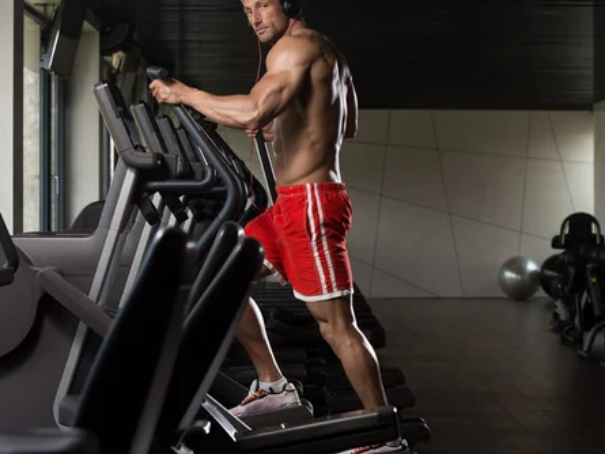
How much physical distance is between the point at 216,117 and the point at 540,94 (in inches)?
358

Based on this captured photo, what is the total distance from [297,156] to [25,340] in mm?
979

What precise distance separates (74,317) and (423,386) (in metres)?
3.29

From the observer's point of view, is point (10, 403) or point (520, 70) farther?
point (520, 70)

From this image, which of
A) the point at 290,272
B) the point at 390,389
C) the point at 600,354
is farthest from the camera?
the point at 600,354

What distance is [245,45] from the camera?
8398mm

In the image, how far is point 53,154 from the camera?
7.36m

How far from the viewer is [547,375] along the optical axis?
5977mm

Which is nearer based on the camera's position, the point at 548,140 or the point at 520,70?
the point at 520,70

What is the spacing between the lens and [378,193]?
12.4m

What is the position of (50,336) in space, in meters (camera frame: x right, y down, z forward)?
(-0.65, 0.28, 2.56)

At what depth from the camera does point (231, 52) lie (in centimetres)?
880

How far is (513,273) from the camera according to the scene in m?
11.8

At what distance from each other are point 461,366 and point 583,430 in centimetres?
202

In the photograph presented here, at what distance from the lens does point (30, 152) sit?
667 cm

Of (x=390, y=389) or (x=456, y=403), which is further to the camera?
(x=456, y=403)

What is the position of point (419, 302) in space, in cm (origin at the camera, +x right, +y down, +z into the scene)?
(139, 89, 1171)

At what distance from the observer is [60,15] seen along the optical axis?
244 inches

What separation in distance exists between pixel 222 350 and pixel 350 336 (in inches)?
56.8

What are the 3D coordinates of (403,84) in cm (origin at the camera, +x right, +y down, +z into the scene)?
(109, -154, 1065)

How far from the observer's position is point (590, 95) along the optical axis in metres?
11.5

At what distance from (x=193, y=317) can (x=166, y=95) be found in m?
1.53

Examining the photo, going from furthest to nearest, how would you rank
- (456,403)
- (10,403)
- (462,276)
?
(462,276) > (456,403) > (10,403)
